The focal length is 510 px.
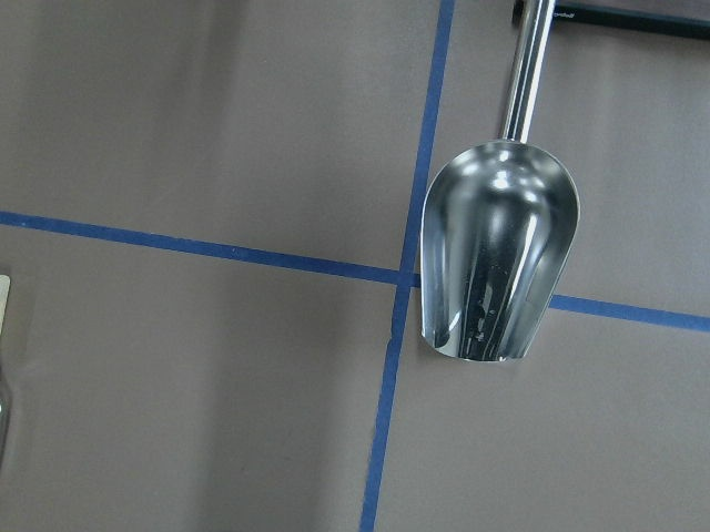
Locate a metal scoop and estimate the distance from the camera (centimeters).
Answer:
(499, 261), 33.3 centimeters

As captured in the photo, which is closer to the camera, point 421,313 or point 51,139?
point 421,313

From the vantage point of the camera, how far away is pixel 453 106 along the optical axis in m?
0.371

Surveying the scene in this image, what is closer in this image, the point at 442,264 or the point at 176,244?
the point at 442,264

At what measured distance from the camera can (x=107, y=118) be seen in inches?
15.20

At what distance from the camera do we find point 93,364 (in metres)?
0.374

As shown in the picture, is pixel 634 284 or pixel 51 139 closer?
pixel 634 284

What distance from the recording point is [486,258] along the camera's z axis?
1.099 ft

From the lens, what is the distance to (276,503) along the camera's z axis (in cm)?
36.0

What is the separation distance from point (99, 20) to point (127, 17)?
0.072ft

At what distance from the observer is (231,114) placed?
381 mm

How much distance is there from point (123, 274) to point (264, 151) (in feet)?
0.452

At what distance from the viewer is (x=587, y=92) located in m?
0.366

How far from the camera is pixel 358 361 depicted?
364mm

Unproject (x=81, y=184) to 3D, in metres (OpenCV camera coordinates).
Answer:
(-0.206, -0.060, 0.384)

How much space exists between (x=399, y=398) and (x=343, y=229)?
126 mm

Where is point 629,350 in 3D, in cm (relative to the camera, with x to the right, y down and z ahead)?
(18.8, 6.0, 35.3)

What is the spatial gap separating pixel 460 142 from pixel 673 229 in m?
0.160
